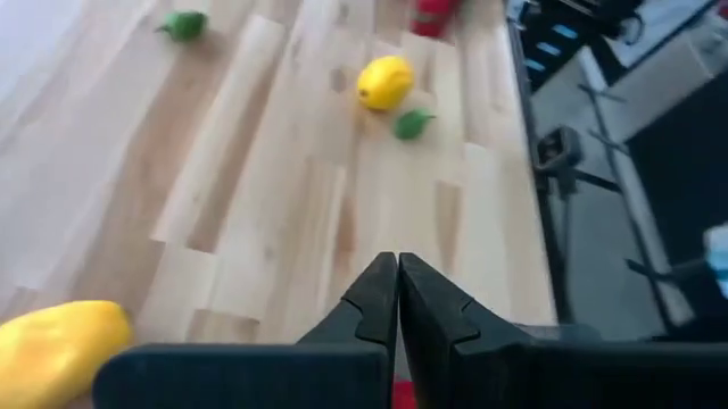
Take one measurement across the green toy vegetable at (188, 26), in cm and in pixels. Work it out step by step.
True size ≈ 4.3 cm
Edge pixels: (160, 26), (205, 26)
Apparent size = 205 − 160 = 45 px
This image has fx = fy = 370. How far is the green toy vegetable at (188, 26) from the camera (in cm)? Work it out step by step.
Distance = focal length × true size / apparent size = 370 × 4.3 / 45 = 35.4 cm
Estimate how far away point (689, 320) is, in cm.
153.6
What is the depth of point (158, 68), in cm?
32.6
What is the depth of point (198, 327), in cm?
24.4
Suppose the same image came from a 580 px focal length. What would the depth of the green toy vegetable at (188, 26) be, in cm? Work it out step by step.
Distance = focal length × true size / apparent size = 580 × 4.3 / 45 = 55.4 cm
